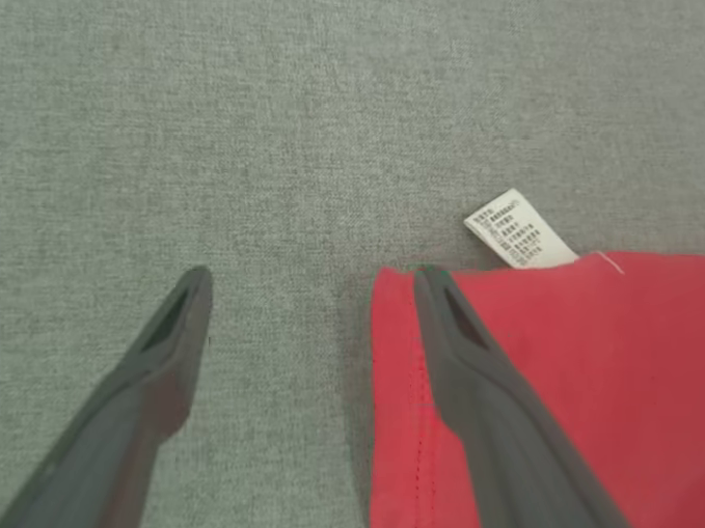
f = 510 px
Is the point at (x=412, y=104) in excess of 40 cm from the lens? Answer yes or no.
no

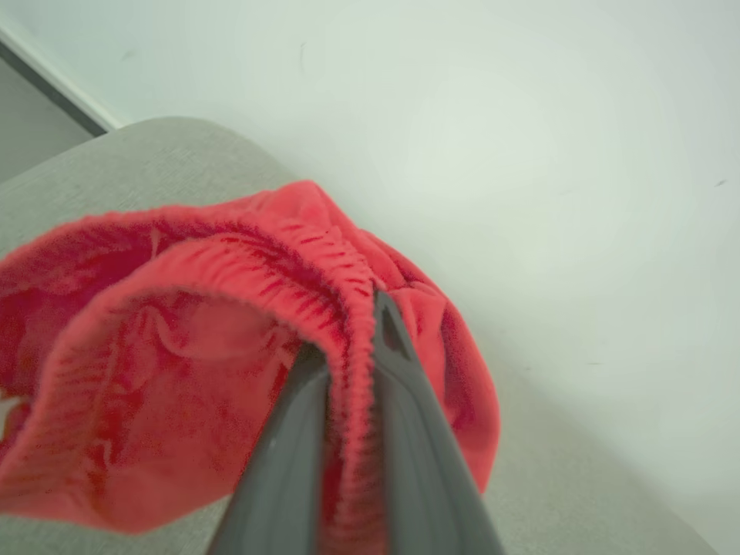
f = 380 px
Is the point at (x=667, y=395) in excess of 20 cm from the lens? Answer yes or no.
yes

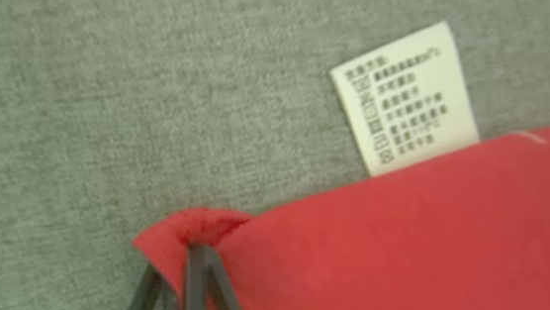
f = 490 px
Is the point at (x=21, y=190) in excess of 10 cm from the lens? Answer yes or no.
no

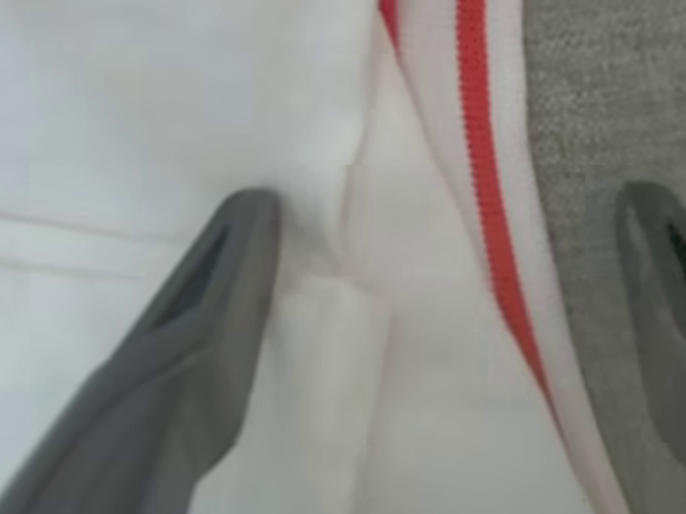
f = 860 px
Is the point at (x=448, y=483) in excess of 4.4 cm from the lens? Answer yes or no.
yes

